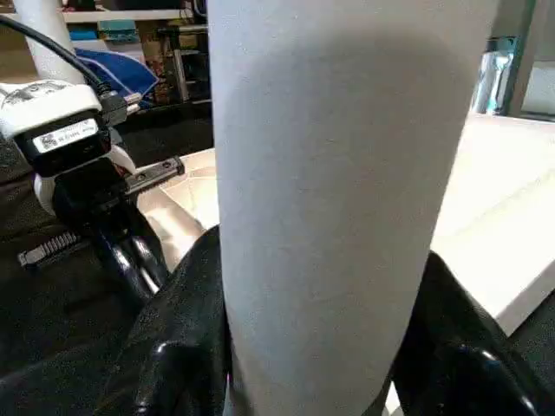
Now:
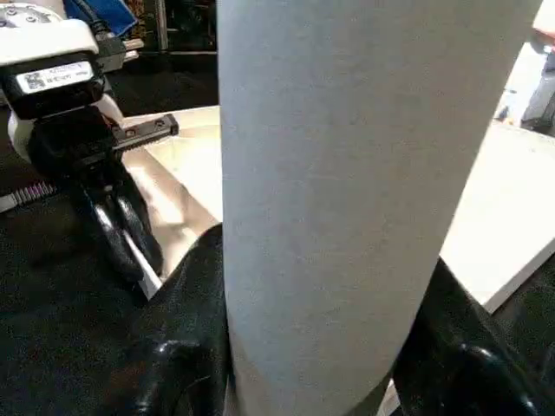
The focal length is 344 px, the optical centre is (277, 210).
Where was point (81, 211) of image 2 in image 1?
[102, 254]
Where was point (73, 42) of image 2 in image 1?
[78, 104]
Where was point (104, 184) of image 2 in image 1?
[122, 228]
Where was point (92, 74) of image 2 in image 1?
[97, 129]
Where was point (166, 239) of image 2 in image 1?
hidden
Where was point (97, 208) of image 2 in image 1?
[114, 249]
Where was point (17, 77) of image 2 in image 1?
[34, 140]
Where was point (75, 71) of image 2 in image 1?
[82, 128]
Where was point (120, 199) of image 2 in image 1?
[134, 239]
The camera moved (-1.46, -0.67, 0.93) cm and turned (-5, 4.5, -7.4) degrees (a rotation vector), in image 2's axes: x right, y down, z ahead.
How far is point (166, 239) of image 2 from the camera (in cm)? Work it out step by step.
In image 1: hidden, so can't triangulate
Depth by eye ≈ 24.9 cm
